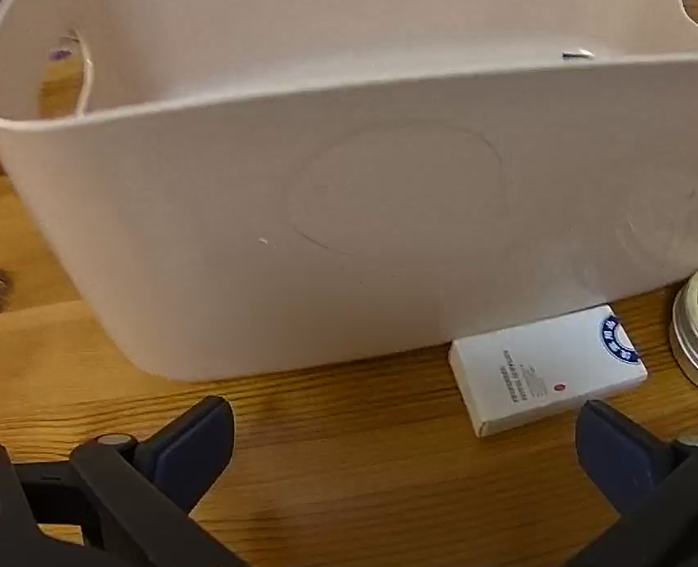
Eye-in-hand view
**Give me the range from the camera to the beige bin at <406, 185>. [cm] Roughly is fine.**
about 13 centimeters

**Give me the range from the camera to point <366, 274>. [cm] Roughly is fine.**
about 16 centimeters

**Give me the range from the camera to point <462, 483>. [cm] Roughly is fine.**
about 18 centimeters

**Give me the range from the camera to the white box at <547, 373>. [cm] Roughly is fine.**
about 19 centimeters

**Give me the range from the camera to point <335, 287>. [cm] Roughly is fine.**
about 16 centimeters

